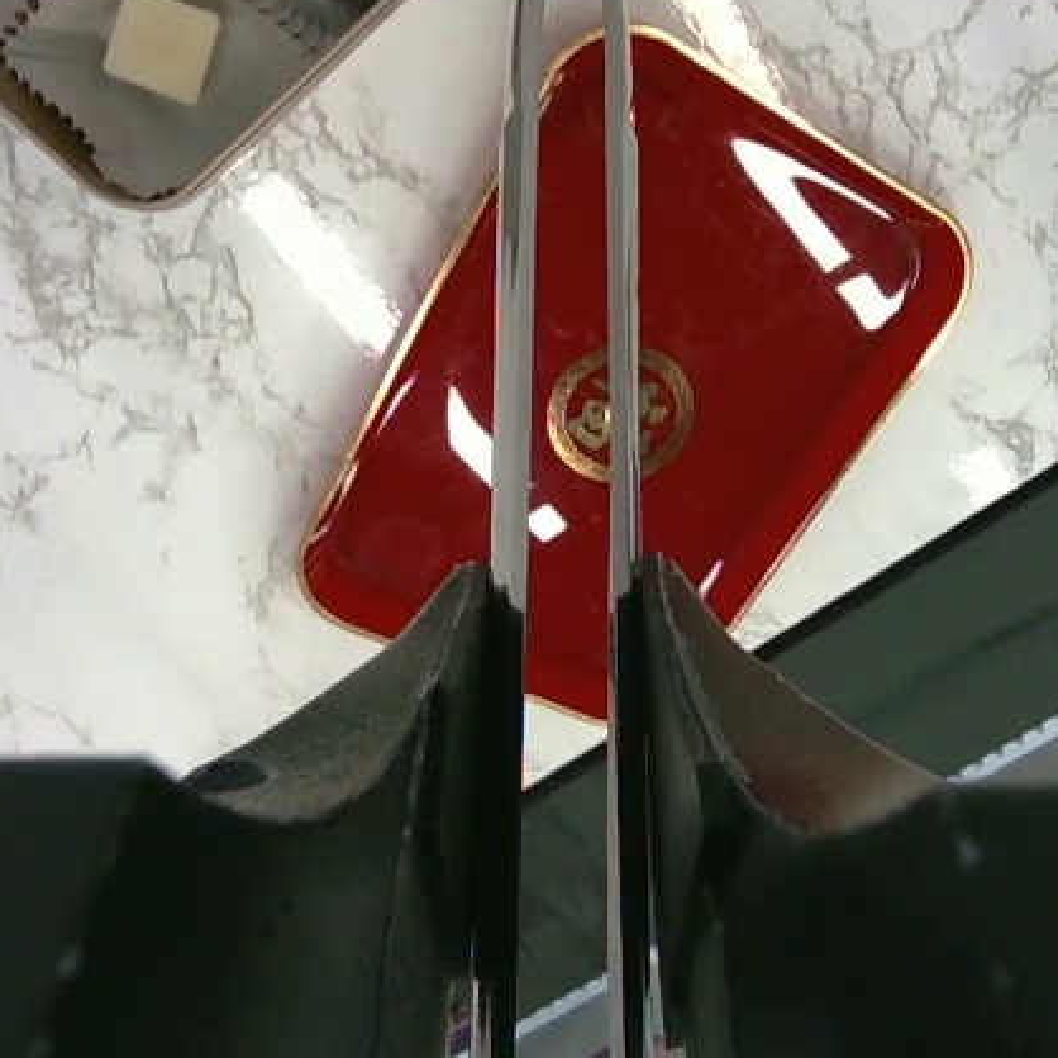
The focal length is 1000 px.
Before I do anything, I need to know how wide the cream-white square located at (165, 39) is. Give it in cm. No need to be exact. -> about 3 centimeters
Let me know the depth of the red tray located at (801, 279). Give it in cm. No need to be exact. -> about 36 centimeters
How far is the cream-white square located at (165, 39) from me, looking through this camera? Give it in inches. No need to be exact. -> about 11 inches
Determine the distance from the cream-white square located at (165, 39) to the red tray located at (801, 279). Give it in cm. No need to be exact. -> about 22 centimeters
